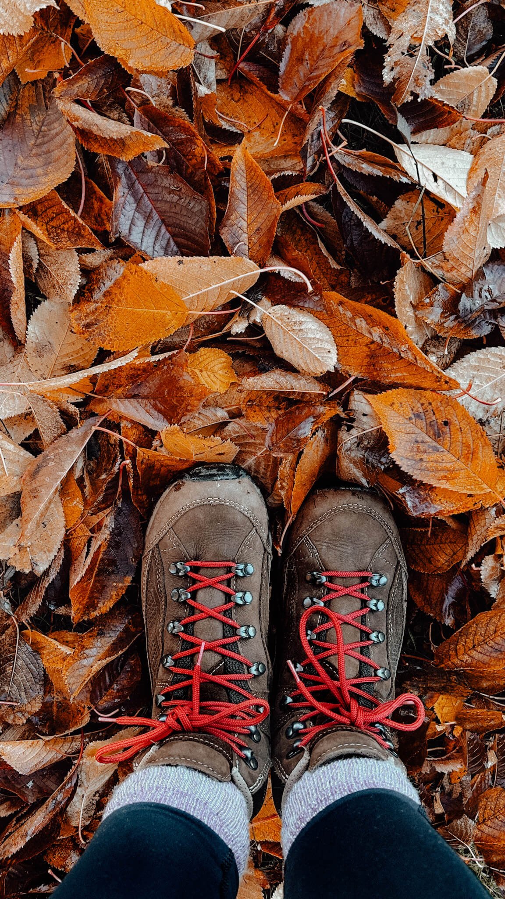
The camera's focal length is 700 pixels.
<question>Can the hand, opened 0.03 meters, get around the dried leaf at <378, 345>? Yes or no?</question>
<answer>No</answer>
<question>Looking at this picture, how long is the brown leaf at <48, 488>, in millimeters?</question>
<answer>133</answer>
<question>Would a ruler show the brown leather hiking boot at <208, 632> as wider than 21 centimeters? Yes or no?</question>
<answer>No</answer>
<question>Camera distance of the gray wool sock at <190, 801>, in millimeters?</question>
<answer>455</answer>
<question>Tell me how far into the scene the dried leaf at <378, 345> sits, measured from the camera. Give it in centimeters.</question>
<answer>53.7</answer>
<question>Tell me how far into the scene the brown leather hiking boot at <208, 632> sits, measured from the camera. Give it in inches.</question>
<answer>23.7</answer>
